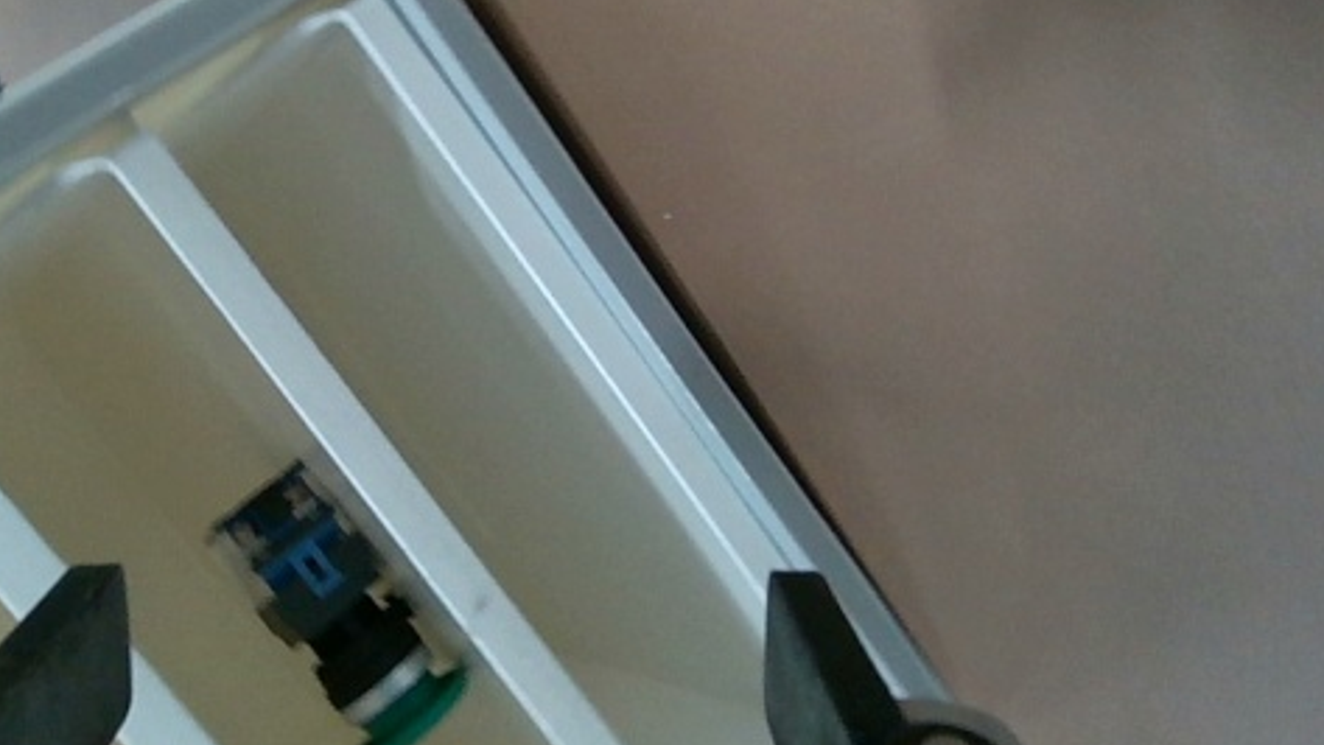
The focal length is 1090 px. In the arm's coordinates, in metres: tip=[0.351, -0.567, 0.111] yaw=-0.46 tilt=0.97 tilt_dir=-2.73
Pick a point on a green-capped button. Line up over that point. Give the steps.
Green-capped button: at (334, 631)
Where the gripper would land: (857, 216)
Gap right in the picture ≈ -0.058 m
Gap up in the picture ≈ -0.100 m
Picture right, in the arm's axes = (cos(yaw), sin(yaw)) = (cos(-0.46), sin(-0.46)) = (0.896, -0.444)
Picture up, in the arm's axes = (-sin(yaw), cos(yaw)) = (0.444, 0.896)
Move = gap right × picture right + gap up × picture up = -0.058 × (0.896, -0.444) + (-0.100) × (0.444, 0.896) = (-0.096, -0.064) m
New position = tip + move = (0.351, -0.567) + (-0.096, -0.064) = (0.255, -0.631) m
Distance to move = √((-0.096)² + (-0.064)²) = 0.115 m
Lined up to begin with (within 0.02 m)? 0.115 ≥ 0.02, so no
